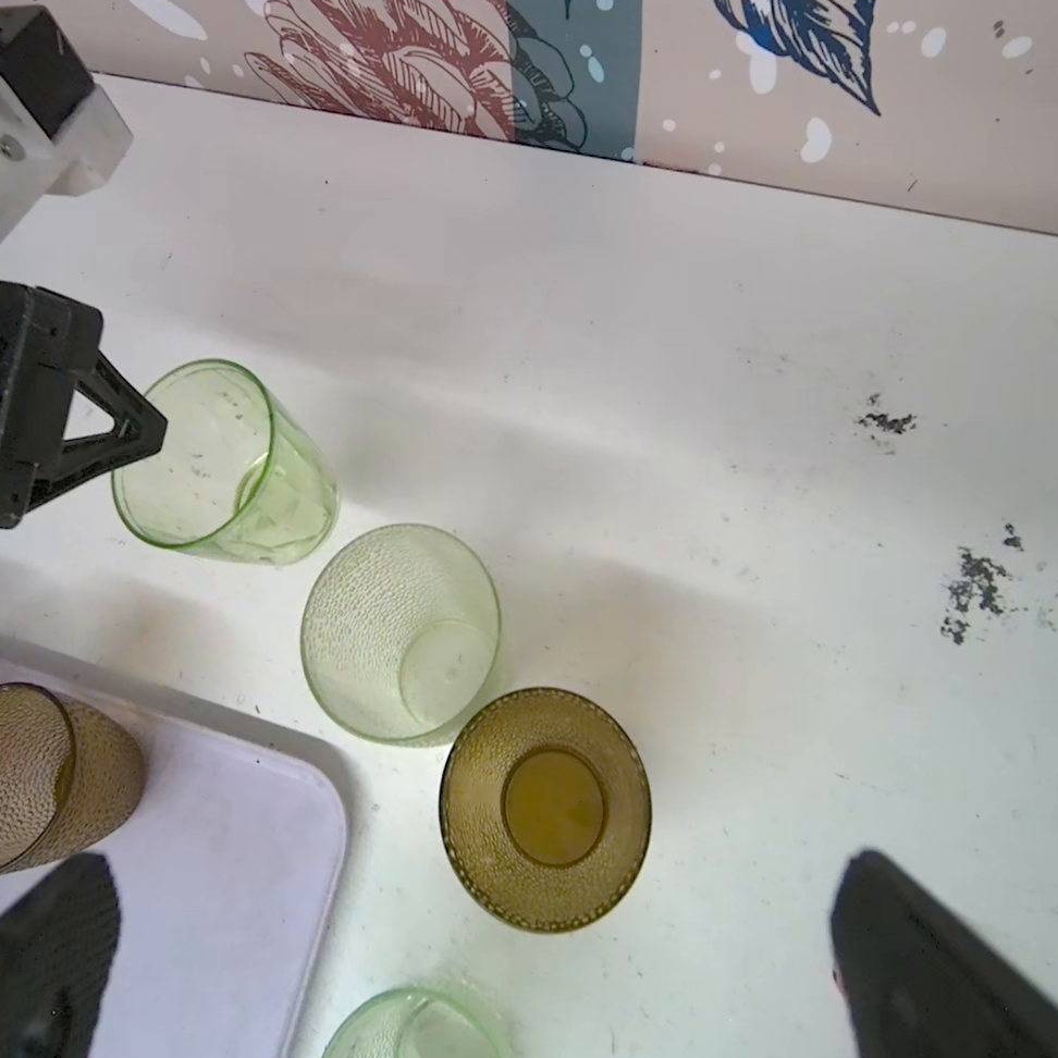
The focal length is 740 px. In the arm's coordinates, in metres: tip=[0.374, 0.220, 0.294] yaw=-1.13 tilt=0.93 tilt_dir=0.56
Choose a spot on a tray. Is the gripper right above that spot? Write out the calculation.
Tray: pixel (229, 849)
Where the gripper would land: (567, 860)
Offset right in the image ≈ -0.167 m
Offset up in the image ≈ 0.006 m
Image right, in the arm's axes = (cos(yaw), sin(yaw)) = (cos(-1.13), sin(-1.13)) = (0.427, -0.904)
Image up, in the arm's axes = (-sin(yaw), cos(yaw)) = (0.904, 0.427)
Move = offset right × image right + offset up × image up = -0.167 × (0.427, -0.904) + 0.006 × (0.904, 0.427) = (-0.066, 0.154) m
New position = tip + move = (0.374, 0.220) + (-0.066, 0.154) = (0.308, 0.374) m
Length of the move = √((-0.066)² + 0.154²) = 0.168 m
Lined up (within 0.02 m)? 0.168 ≥ 0.02, so no
